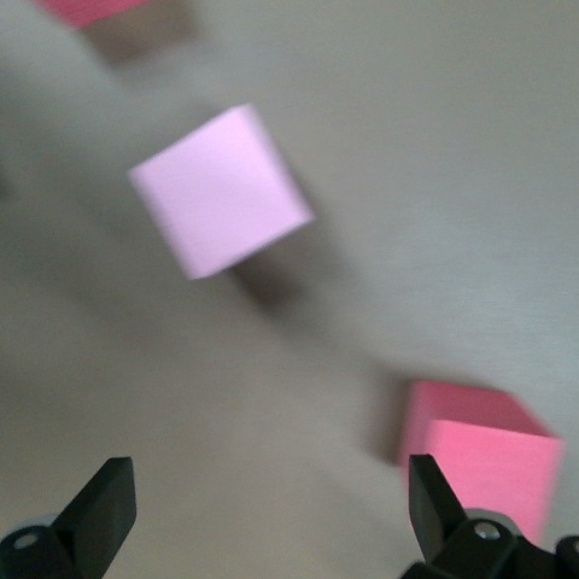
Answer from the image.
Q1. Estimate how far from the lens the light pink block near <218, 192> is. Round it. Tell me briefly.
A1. Estimated at 21 centimetres.

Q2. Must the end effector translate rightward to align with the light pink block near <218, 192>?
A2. no

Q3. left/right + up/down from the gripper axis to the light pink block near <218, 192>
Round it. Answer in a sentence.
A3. It's 3 centimetres left and 10 centimetres up.

